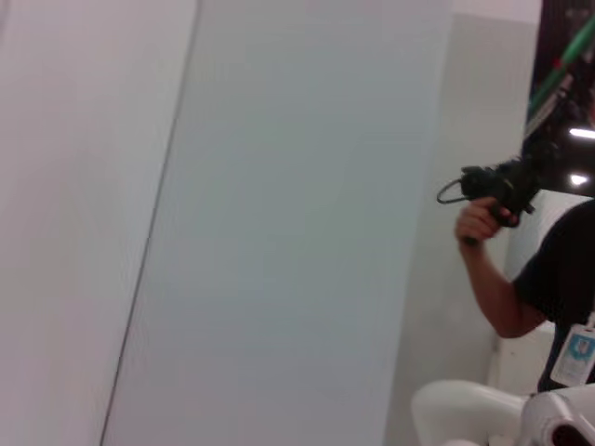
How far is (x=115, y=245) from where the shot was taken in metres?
0.739

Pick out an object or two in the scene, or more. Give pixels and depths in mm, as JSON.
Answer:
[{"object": "person", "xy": [548, 269], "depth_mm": 1072}]

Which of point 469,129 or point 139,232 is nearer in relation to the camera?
point 139,232

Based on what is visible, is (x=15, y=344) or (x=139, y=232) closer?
(x=15, y=344)

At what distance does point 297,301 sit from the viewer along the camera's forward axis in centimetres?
80.0

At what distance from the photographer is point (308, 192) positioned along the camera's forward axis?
815mm

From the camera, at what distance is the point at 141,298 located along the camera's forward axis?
0.822 metres

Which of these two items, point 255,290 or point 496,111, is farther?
point 496,111

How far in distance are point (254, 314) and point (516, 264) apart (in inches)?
44.49

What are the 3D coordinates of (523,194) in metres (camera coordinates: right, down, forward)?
(0.417, -0.056, 1.022)

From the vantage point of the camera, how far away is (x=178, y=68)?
2.705 ft

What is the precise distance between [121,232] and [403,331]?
1.016 meters

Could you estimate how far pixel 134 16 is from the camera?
672 millimetres

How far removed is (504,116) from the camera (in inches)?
64.36

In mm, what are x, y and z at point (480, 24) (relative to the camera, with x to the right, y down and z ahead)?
(554, -591, 1677)

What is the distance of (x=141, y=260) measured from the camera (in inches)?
32.55

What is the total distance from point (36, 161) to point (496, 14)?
1.524 meters

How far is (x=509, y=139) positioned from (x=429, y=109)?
0.915m
